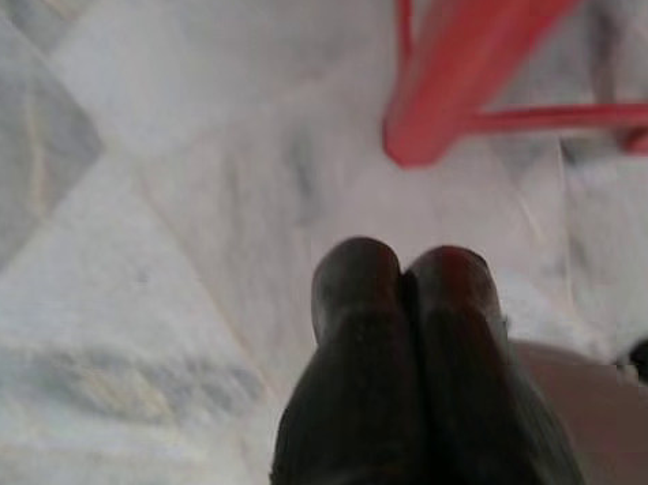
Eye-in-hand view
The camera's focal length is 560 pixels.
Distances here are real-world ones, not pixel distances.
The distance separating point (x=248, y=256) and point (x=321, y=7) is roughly 0.308 metres.
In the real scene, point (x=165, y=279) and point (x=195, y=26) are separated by 0.302 metres, point to point.
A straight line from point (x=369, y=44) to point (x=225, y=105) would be 0.184 metres long.
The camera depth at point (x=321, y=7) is 0.665 metres.
